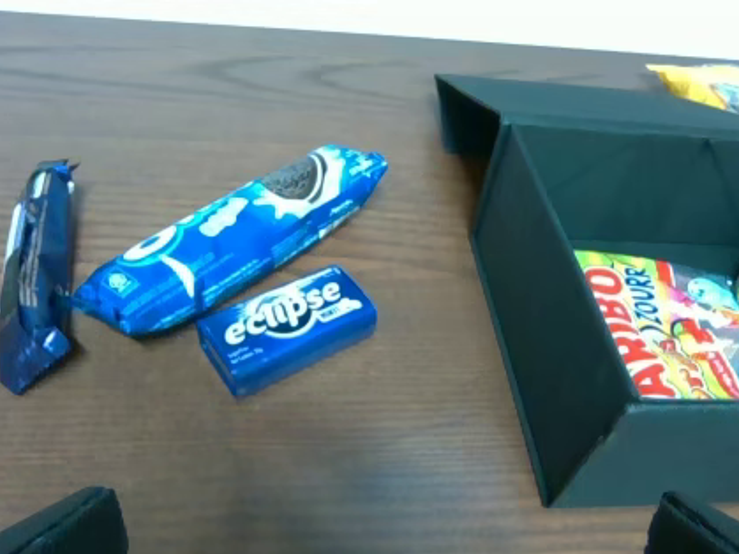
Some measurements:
end effector to the thin blue packet located at (233, 240) axial (inches)	8
lateral correction for the thin blue packet located at (233, 240)	left
